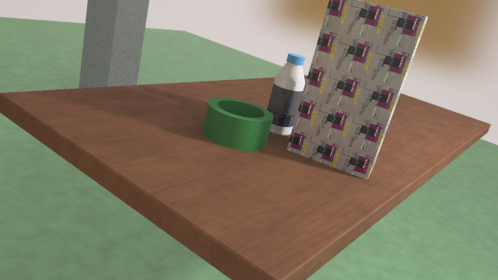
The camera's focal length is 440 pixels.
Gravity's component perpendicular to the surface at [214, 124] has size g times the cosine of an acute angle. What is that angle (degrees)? 90
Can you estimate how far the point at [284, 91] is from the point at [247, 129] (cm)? 13.2
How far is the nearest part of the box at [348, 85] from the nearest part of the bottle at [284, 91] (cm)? 2.4
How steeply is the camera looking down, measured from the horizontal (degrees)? 20
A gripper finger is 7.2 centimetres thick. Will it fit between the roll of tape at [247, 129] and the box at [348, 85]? no
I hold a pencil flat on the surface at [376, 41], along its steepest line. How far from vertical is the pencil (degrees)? 0
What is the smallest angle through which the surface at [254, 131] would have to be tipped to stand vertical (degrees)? 0
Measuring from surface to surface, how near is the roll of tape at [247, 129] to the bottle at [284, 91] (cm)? 3.8
